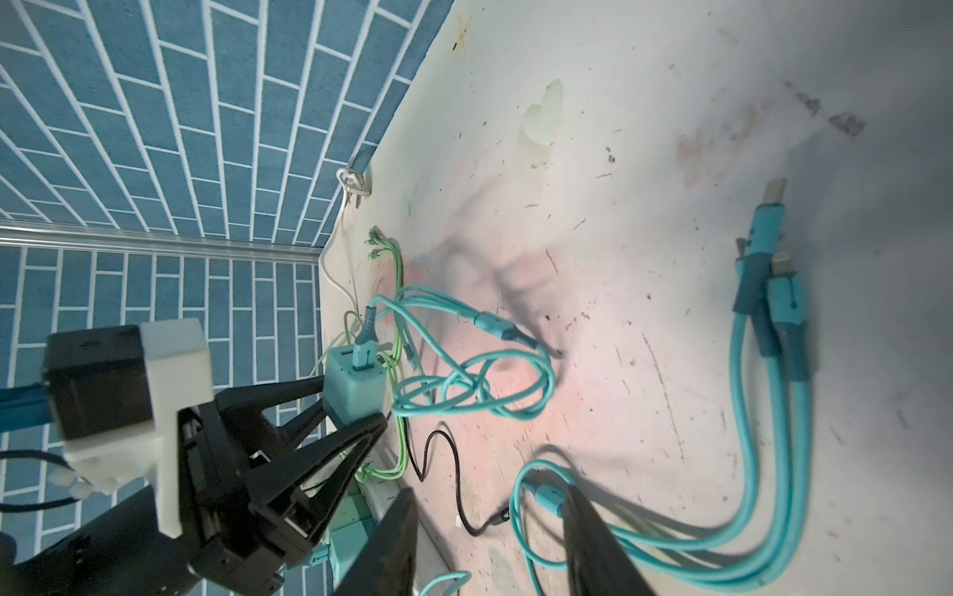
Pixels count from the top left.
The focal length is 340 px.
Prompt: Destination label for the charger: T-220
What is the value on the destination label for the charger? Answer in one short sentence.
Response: The destination label says T-220.

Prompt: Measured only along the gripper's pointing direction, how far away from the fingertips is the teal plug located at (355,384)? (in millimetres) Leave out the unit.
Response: 104

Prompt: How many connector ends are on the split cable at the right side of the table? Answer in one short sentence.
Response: There are three connector ends.

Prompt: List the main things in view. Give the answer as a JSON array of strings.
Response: ["black robot gripper", "teal charger block", "teal cables", "green cable", "black cable", "white cable", "white table", "blue tiled wall"]

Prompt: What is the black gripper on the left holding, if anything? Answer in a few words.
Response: A teal charger block

